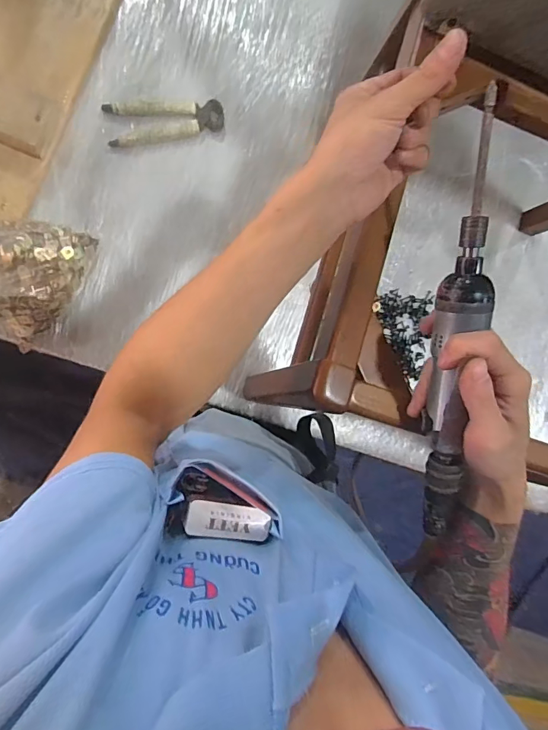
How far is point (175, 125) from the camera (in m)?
0.74
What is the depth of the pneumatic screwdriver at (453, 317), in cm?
32.5
